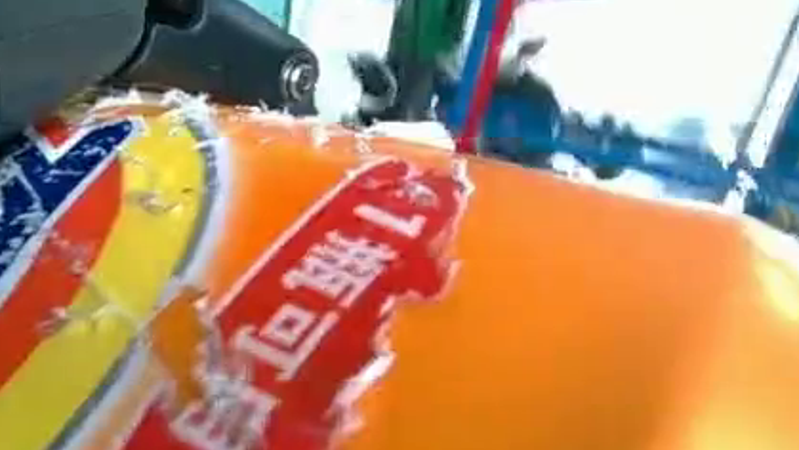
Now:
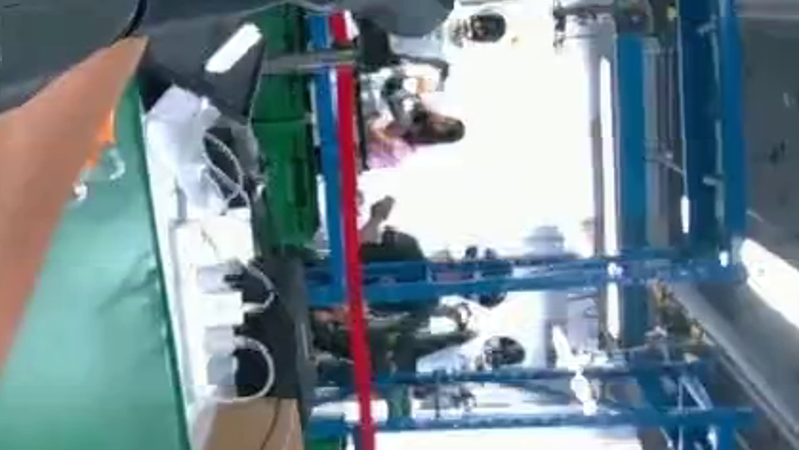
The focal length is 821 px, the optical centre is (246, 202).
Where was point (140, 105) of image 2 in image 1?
out of view
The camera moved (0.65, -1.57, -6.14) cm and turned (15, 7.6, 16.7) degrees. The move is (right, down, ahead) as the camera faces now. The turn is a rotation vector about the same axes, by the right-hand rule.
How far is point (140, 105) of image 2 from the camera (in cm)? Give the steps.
Same point in image 1: out of view, so can't triangulate
Estimated depth ≈ 91.5 cm
